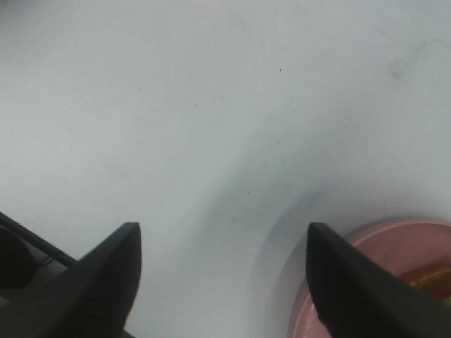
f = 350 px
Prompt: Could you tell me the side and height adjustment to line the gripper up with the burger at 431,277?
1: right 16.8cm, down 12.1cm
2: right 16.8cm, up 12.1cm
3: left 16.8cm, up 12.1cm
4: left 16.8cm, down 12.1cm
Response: 1

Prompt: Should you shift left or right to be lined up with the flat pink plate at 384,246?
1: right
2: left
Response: 1

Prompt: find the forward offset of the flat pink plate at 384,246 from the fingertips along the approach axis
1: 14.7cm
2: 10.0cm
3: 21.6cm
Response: 1

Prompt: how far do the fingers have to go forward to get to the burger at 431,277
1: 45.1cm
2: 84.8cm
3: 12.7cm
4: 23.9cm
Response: 3

